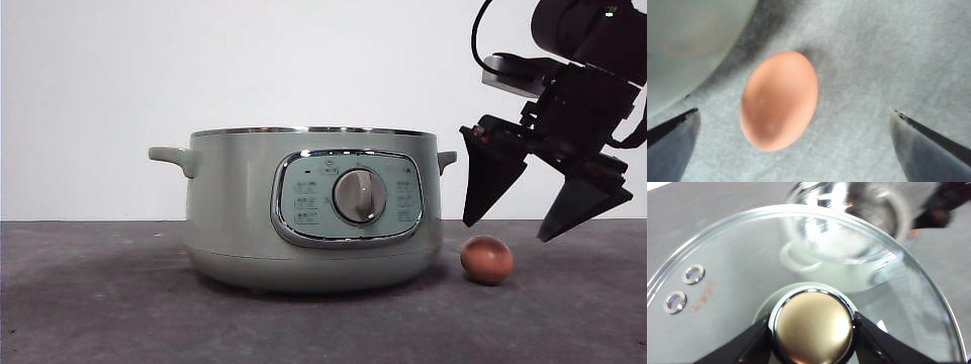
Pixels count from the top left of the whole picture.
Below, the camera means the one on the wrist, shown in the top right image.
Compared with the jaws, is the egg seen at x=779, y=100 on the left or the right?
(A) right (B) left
B
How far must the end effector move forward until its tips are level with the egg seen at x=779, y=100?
0.015 metres
